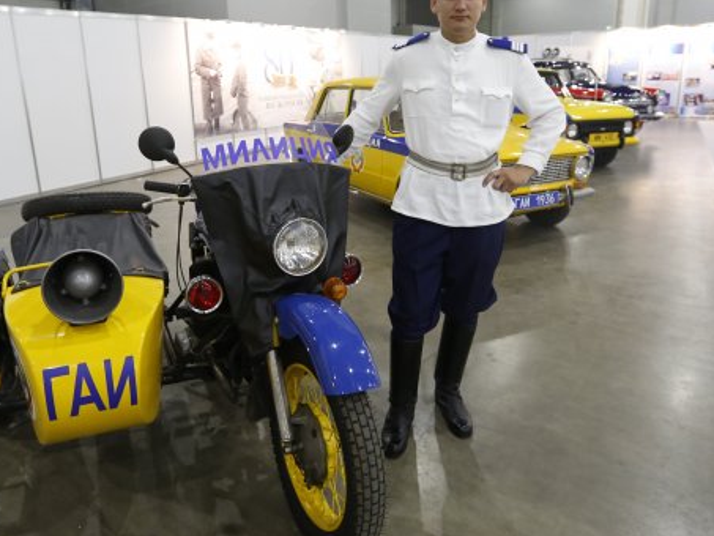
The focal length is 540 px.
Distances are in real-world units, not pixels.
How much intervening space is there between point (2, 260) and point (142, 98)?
19.9 ft

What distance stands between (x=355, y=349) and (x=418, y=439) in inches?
37.3

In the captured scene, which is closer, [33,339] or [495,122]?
[33,339]

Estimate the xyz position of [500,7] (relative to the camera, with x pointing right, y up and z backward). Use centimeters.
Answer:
(629, 1167, -2390)

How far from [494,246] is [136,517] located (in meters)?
1.64

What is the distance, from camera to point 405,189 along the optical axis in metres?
2.13

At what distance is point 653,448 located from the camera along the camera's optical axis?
238 centimetres

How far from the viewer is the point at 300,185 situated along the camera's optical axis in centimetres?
170

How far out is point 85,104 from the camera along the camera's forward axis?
6.96m

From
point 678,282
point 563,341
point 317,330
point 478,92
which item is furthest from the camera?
point 678,282

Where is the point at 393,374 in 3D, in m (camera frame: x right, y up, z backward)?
(0.14, -0.44, -2.33)

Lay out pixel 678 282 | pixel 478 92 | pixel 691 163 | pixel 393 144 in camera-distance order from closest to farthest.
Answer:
pixel 478 92, pixel 678 282, pixel 393 144, pixel 691 163

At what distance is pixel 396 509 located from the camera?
199 centimetres

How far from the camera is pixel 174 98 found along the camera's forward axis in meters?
8.20

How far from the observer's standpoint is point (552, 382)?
9.30ft

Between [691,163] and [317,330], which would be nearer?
[317,330]

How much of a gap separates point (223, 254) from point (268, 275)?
0.16m

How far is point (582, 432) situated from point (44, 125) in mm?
6926

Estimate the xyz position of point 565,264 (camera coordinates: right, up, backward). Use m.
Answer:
(1.63, 0.05, -4.47)

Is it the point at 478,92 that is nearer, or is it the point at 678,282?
the point at 478,92

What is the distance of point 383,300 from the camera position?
3.70 metres

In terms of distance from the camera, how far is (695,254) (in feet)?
15.3

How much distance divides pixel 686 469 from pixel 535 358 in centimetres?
89
